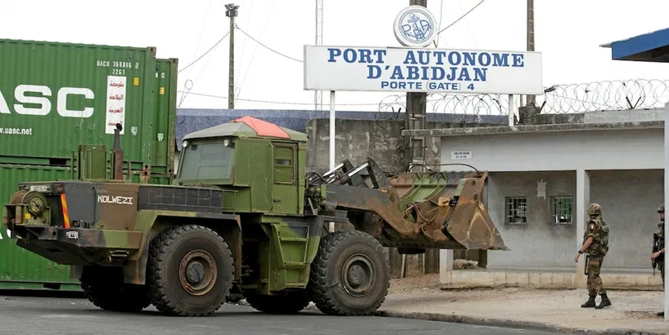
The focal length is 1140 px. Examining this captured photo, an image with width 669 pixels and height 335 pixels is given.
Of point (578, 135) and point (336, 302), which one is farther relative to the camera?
point (578, 135)

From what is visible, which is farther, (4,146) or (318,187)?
(4,146)

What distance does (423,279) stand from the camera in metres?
23.0

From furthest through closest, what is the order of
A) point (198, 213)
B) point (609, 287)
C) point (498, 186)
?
point (498, 186)
point (609, 287)
point (198, 213)

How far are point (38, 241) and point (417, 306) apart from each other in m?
6.34

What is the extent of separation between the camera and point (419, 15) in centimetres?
2428

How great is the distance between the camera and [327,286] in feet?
53.9

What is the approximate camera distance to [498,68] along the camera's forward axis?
24.5m

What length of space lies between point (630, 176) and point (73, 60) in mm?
10583

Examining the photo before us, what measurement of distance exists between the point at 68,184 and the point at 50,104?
601cm

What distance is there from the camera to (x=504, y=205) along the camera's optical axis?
2327 centimetres

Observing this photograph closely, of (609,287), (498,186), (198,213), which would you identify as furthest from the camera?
(498,186)

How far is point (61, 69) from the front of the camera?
66.3 ft

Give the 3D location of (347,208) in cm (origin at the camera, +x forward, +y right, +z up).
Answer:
(1739, 20, -62)

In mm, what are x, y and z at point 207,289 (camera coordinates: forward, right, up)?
(15266, -1687, -1621)

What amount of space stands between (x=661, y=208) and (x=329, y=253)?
4.68 meters

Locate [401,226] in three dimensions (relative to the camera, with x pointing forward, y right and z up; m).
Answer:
(17.94, 1.05, -0.92)

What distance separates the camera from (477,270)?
71.7 feet

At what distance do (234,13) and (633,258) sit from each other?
20867 millimetres

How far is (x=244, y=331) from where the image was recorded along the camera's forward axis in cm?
1297

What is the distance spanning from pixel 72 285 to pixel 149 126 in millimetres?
3124

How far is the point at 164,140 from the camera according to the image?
817 inches
